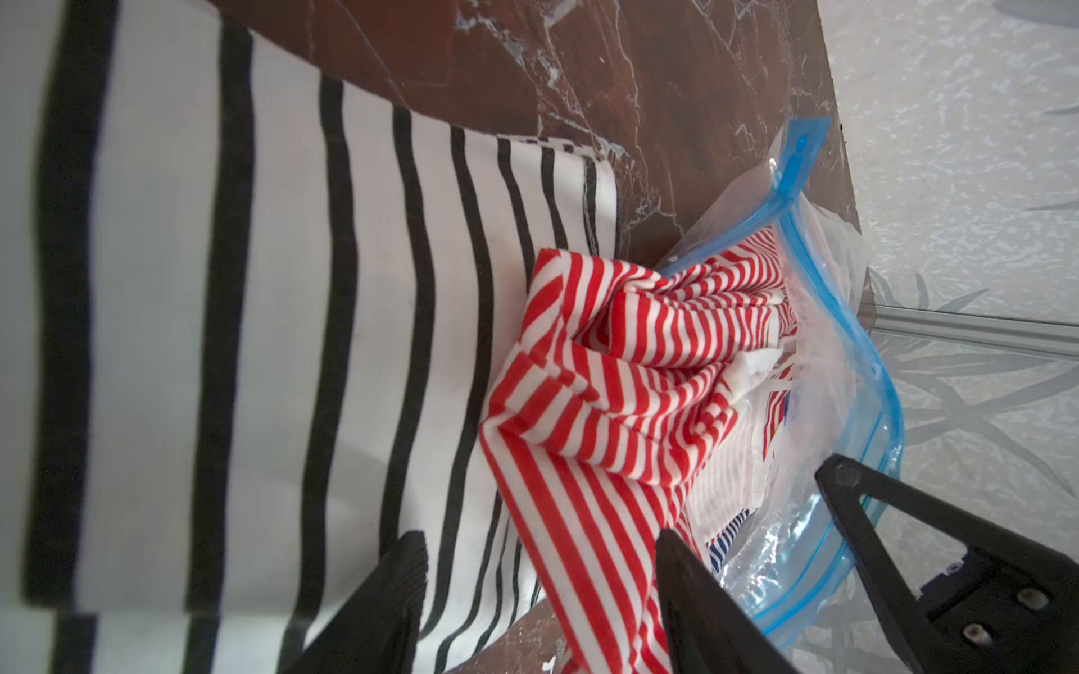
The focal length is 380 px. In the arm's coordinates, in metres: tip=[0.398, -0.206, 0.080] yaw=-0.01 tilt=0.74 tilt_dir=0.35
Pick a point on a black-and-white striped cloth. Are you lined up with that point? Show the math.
Black-and-white striped cloth: pixel (292, 291)
Going straight down, the gripper lands at: (537, 548)
Offset right in the picture ≈ -0.042 m
Offset up in the picture ≈ 0.062 m
Picture right, in the arm's axes = (cos(yaw), sin(yaw)) = (cos(-0.01), sin(-0.01)) = (1.000, -0.010)
Picture up, in the arm's axes = (-sin(yaw), cos(yaw)) = (0.010, 1.000)
Move = offset right × picture right + offset up × picture up = -0.042 × (1.000, -0.010) + 0.062 × (0.010, 1.000) = (-0.041, 0.062) m
New position = tip + move = (0.398, -0.206) + (-0.041, 0.062) = (0.357, -0.144) m
Distance to move = √((-0.041)² + 0.062²) = 0.074 m
Lined up (within 0.02 m)? 0.074 ≥ 0.02, so no
